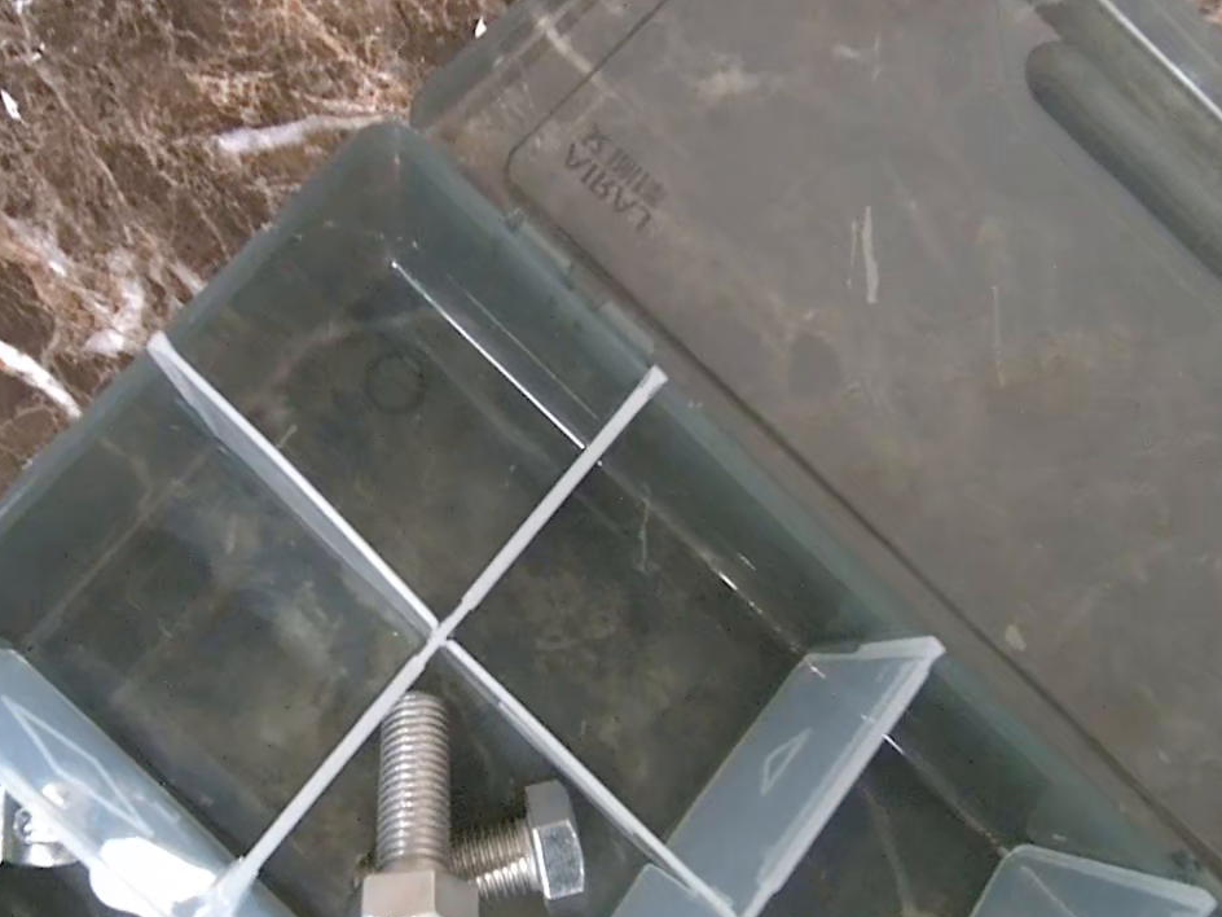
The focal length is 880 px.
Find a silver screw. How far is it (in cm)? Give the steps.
Pixel: (530, 856)
Edges: (505, 824), (569, 902)
Span in the image = √((569 − 505)² + (902 − 824)²) = 101 px
Actual span ≈ 2.1 cm
Distance = focal length × actual span ÷ span in the image = 880 × 2.1 ÷ 101 = 18.3 cm
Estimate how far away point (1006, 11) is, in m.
0.256
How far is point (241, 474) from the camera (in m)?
0.209
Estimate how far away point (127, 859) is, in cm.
14.9
